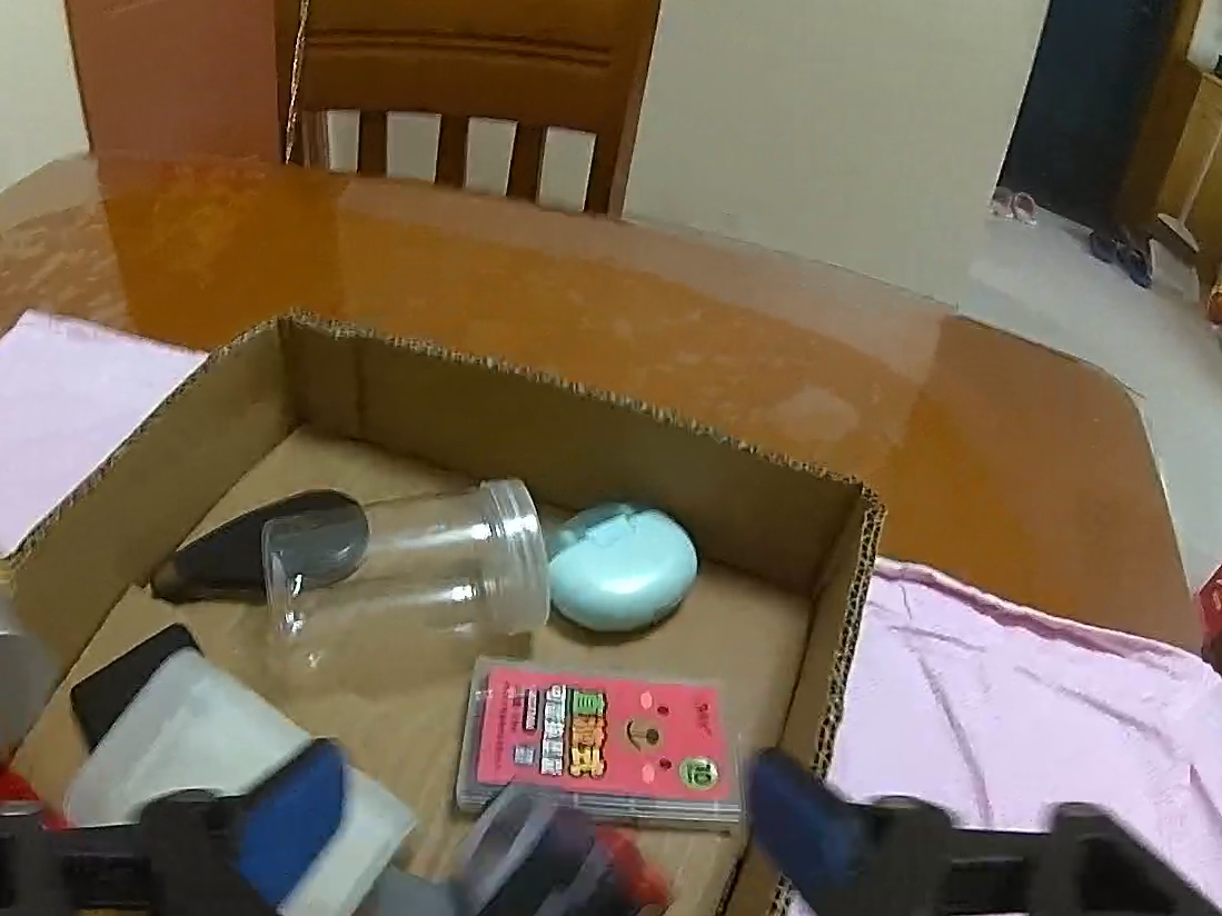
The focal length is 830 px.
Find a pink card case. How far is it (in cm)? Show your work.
Location: (602, 745)
Opposite edges: (462, 734), (733, 756)
Size in the image = sqrt((733 - 462)^2 + (756 - 734)^2) = 272 px
True size ≈ 8.4 cm
Distance = focal length * true size / size in the image = 830 * 8.4 / 272 = 25.6 cm
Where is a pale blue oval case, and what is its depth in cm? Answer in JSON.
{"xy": [624, 566], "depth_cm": 29.1}
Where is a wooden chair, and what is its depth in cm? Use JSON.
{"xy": [468, 82], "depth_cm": 69.9}
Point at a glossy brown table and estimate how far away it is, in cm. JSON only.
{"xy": [579, 282], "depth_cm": 48.0}
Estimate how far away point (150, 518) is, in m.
0.29
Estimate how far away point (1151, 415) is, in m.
1.78
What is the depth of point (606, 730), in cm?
25.4
